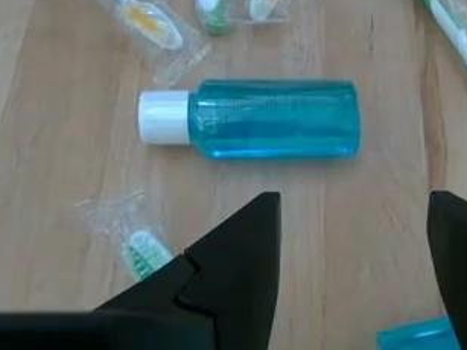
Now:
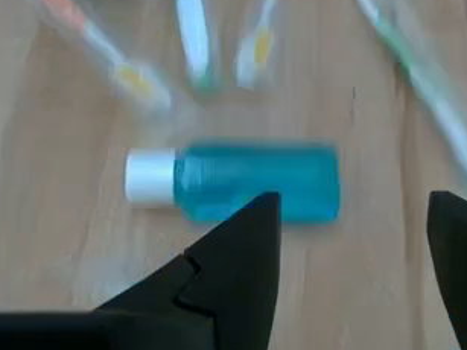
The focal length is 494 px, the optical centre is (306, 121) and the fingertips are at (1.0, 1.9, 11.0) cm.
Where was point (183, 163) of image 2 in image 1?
[197, 103]
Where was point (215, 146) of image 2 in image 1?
[229, 83]
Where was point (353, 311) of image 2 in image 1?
[374, 248]
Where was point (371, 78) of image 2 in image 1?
[389, 10]
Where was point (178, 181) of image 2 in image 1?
[193, 122]
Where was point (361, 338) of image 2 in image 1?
[381, 275]
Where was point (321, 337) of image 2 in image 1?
[342, 274]
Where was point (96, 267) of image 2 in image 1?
[113, 212]
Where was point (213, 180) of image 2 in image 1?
[228, 119]
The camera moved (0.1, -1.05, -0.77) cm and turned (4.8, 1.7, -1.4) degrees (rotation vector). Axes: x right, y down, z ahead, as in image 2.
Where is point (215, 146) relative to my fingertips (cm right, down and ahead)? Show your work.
Same point in image 1: (229, 83)
Lens distortion: small
Corrected for the turn = (229, 83) rotated by (-4.8, -1.7, 1.4) degrees = (215, 122)
Parallax in y = 122 - 146 = -24 px
Pixels from centre = 122 - 121 = 1 px
Depth = (focal length × move down - pixels from centre × move ahead) / parallax = (494 × (-1.05) - 1 × (-0.77)) / (-24) = (-518.7 - (-0.77)) / (-24) = -517.93 / (-24) = 21.6 cm
Right of the camera = (x - centre x) × depth / focal length = (215 - 306) × 21.6 / 494 = -4.0 cm
Down from the camera = (y - centre y) × depth / focal length = (146 - 121) × 21.6 / 494 = 1.1 cm
Offset = (right, down, depth) - fingertips = (-4.0, 1.1, 21.6) - (1.0, 1.9, 11.0) = (-5.0, -0.8, 10.6) cm
Between the fingers? no
